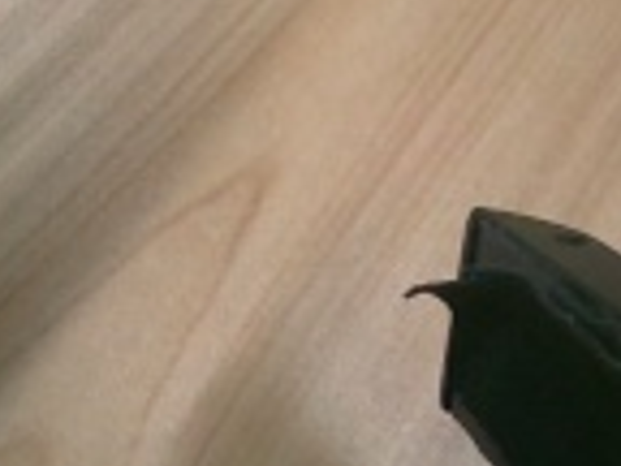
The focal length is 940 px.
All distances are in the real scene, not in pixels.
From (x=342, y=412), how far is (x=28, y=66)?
63 millimetres

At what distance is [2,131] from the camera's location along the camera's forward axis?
0.122 metres

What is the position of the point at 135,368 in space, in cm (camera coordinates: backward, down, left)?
(-11.6, 1.7, 2.2)

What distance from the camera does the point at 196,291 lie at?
123 millimetres

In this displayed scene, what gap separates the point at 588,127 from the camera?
0.157 metres

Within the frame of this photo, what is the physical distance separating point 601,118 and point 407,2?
35mm

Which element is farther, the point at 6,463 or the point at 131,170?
the point at 131,170

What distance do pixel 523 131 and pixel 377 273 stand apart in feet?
0.116

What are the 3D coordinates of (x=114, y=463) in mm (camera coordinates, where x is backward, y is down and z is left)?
(-110, 28, 24)

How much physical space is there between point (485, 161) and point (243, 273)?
0.140ft

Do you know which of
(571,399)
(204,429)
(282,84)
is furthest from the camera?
(282,84)

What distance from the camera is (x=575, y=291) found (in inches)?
3.59

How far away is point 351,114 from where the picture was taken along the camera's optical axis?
0.468 feet

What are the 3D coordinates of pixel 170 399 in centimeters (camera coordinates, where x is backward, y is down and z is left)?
(-11.6, 2.1, 1.8)

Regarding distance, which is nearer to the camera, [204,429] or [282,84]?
[204,429]

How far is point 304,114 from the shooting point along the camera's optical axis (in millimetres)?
140

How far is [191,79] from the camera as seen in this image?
5.35 inches

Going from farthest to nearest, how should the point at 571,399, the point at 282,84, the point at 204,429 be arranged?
the point at 282,84 → the point at 204,429 → the point at 571,399

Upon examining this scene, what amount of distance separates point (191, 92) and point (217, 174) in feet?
0.043

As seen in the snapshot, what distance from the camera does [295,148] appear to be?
137 mm

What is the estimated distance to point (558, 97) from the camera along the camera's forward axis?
157 mm

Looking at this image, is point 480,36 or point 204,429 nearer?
point 204,429

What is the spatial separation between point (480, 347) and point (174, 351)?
0.038m
